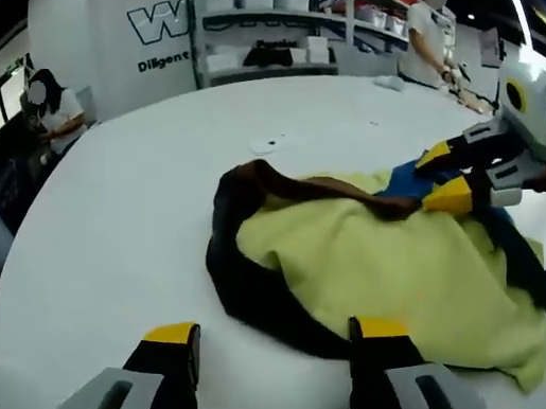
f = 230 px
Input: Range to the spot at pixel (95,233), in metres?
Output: 0.188 metres, roughly.
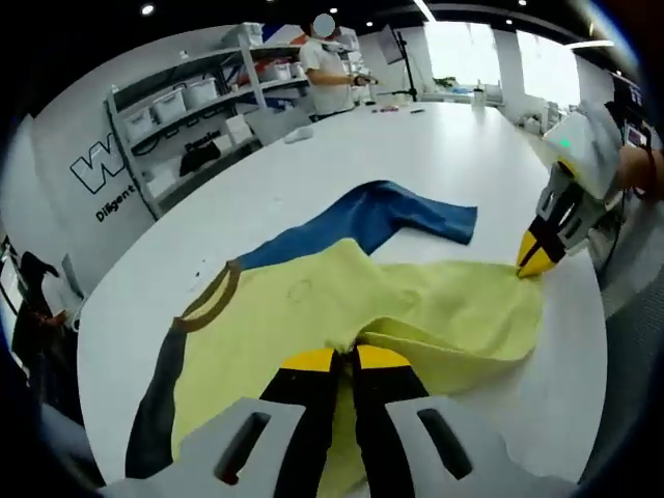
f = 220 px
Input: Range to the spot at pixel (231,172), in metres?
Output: 0.780 metres, roughly.
